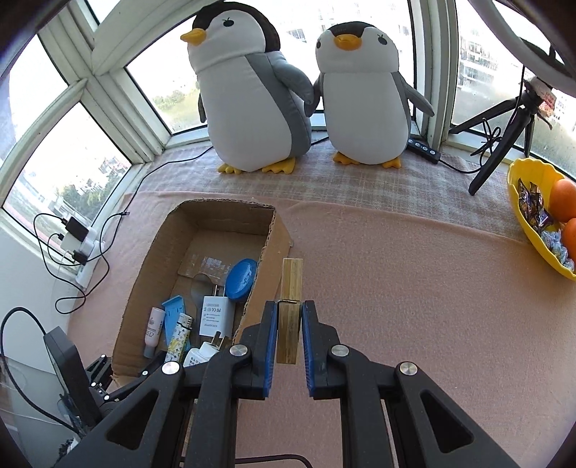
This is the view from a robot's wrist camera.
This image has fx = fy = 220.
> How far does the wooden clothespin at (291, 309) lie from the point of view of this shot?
Around 0.114 meters.
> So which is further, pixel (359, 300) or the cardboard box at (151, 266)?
That would be the cardboard box at (151, 266).
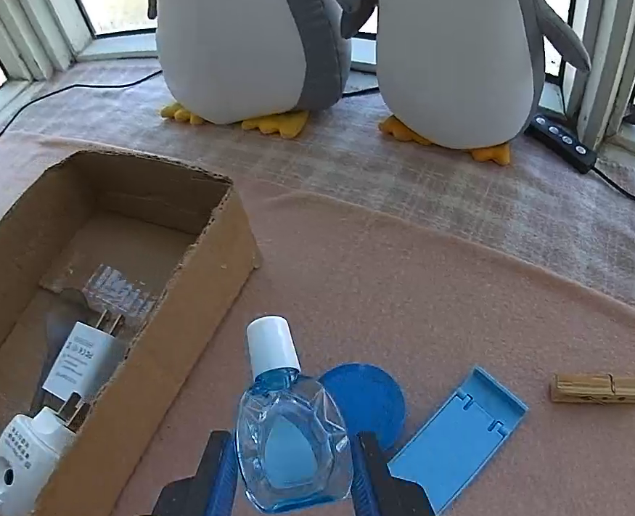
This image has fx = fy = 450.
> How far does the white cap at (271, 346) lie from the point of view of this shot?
Around 0.121 meters.
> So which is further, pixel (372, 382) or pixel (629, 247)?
That would be pixel (629, 247).
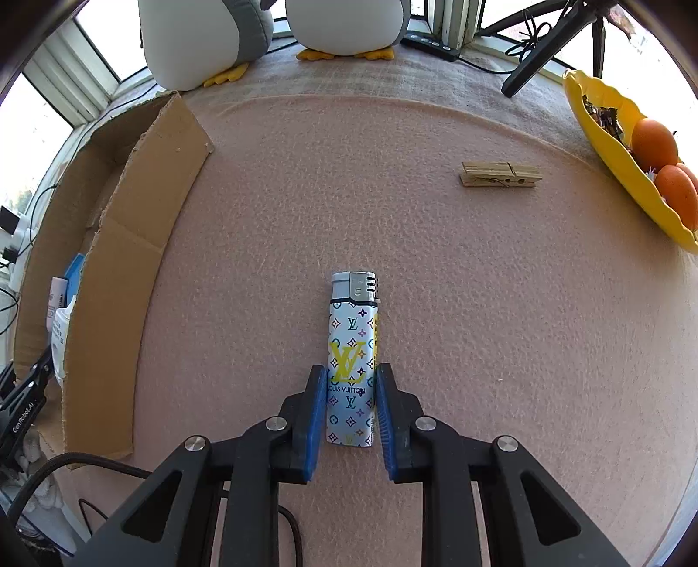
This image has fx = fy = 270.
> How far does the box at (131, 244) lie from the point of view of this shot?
Around 0.118 meters.
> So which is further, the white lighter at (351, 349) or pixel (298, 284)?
That would be pixel (298, 284).
